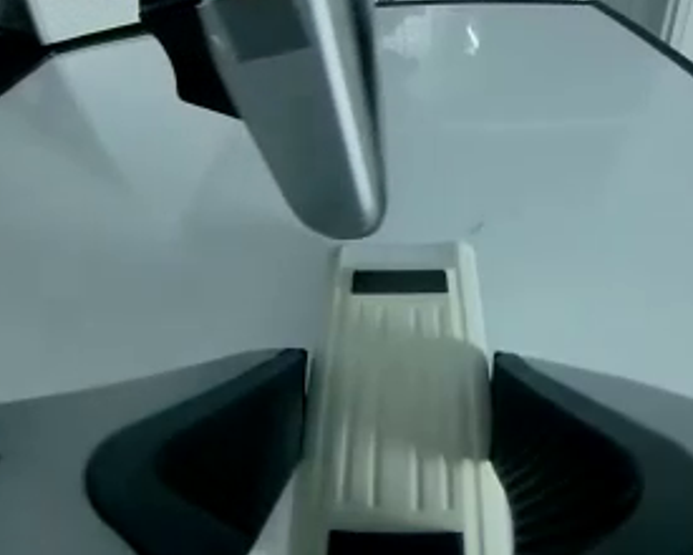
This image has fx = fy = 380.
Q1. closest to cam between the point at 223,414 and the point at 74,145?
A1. the point at 223,414

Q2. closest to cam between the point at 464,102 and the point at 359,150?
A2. the point at 359,150

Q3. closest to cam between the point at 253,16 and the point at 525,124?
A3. the point at 253,16

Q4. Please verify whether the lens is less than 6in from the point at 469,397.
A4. yes

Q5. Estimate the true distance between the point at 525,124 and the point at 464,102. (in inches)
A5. 1.9in

